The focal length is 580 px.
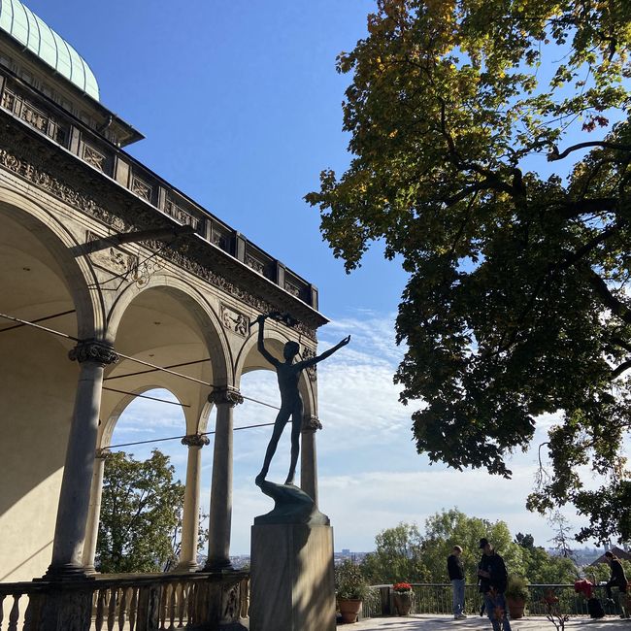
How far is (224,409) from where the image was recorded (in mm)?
13555

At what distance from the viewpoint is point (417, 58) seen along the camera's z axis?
348 inches

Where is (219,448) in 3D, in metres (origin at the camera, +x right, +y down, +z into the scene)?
(-2.17, 3.02, 13.07)

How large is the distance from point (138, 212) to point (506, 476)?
28.5 ft

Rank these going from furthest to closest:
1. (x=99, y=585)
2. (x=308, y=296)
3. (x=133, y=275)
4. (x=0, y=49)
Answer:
(x=308, y=296)
(x=0, y=49)
(x=133, y=275)
(x=99, y=585)

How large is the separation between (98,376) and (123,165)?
15.2ft

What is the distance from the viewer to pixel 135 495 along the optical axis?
28531mm

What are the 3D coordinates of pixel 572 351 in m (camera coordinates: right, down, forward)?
(3.82, 0.54, 8.59)

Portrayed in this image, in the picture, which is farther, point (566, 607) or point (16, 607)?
point (566, 607)

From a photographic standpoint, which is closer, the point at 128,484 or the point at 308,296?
the point at 308,296

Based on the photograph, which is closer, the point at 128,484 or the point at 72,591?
the point at 72,591

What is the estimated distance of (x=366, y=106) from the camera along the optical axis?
8945mm

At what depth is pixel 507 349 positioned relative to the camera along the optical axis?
920 cm

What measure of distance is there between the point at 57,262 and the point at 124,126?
8.78 meters

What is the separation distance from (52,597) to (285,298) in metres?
9.99

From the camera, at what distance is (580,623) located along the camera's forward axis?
12594 millimetres

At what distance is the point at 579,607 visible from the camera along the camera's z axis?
15648 mm

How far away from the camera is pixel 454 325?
875 centimetres

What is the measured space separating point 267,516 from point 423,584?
12.0 metres

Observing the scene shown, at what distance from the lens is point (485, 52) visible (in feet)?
31.8

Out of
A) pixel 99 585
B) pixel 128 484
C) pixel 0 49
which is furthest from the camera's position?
pixel 128 484

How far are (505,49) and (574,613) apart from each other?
14.8m

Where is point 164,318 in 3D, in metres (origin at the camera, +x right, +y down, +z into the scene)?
(-4.23, 0.10, 16.19)
